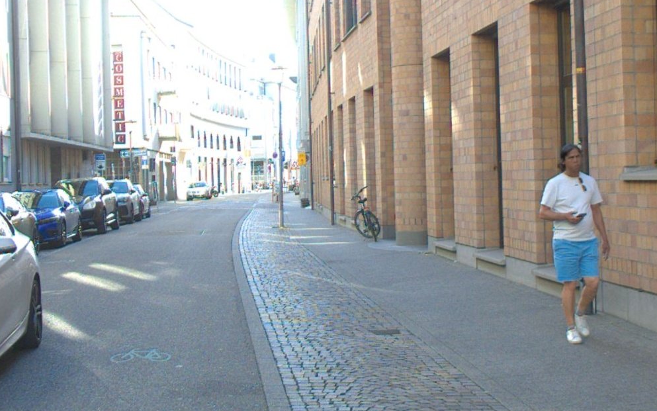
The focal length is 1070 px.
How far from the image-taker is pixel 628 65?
10.5 meters

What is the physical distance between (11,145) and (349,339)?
27.0 meters

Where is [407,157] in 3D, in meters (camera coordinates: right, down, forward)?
(1.63, -0.96, 22.02)

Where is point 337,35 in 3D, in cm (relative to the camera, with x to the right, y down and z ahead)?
(28, -498, 3271)

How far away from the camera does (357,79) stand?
27970mm

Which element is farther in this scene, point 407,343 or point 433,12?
point 433,12

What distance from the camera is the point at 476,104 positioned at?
645 inches

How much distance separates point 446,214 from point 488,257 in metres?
3.54

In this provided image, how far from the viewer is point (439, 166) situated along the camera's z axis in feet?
63.8

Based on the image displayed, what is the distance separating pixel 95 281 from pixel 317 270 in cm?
372

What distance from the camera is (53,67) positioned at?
4315 cm

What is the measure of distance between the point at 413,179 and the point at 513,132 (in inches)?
296

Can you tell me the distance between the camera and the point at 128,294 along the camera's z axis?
14.2m

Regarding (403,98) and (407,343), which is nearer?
(407,343)

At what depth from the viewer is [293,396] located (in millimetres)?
7838

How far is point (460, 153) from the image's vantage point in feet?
57.5

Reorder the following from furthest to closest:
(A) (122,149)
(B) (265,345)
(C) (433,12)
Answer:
(A) (122,149) > (C) (433,12) > (B) (265,345)

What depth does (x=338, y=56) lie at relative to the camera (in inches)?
1279

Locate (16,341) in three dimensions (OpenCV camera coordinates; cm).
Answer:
(-254, 105, 872)

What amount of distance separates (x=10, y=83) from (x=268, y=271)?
20.6 meters

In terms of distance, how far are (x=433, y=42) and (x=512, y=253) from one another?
5.75 metres

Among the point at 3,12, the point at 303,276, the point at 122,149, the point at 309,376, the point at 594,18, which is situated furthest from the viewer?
the point at 122,149

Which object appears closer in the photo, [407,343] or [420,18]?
[407,343]
